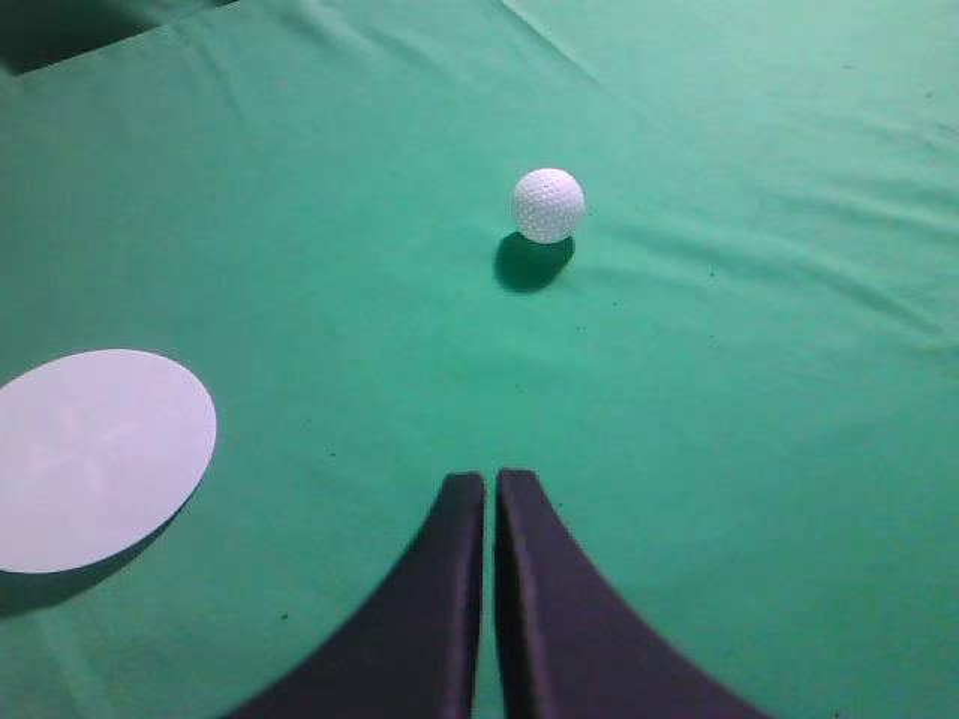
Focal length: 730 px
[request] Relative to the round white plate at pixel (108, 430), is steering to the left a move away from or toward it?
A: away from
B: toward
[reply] B: toward
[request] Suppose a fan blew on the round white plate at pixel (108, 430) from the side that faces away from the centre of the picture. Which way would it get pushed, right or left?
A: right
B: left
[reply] A: right
